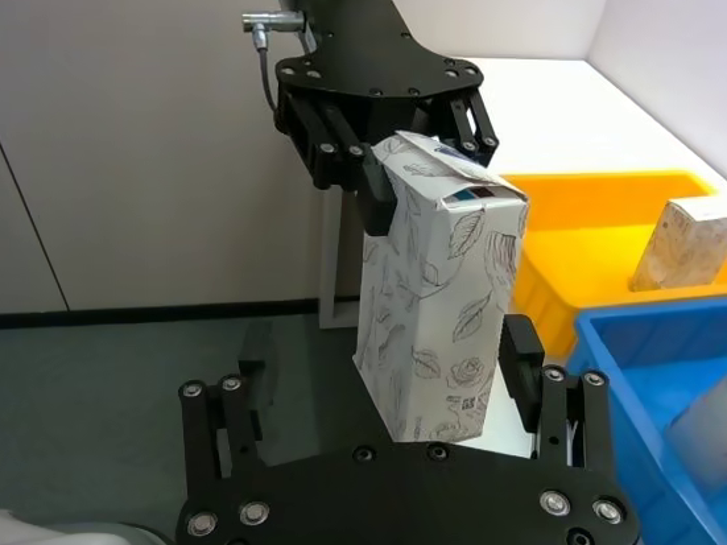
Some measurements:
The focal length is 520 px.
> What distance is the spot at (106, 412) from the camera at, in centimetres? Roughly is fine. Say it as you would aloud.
one hundred twenty-four centimetres
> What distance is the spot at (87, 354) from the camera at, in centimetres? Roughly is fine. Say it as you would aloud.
one hundred thirty-seven centimetres
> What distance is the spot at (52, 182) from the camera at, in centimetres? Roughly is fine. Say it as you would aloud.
one hundred fourteen centimetres
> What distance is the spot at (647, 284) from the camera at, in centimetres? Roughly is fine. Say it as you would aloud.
forty-nine centimetres
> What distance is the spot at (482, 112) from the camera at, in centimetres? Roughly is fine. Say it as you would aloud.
twenty-two centimetres
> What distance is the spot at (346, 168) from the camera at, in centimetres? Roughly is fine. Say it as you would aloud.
twenty centimetres
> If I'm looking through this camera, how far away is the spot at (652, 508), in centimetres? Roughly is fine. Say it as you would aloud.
thirty-three centimetres
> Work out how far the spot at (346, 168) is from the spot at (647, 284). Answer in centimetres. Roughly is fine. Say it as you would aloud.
forty centimetres
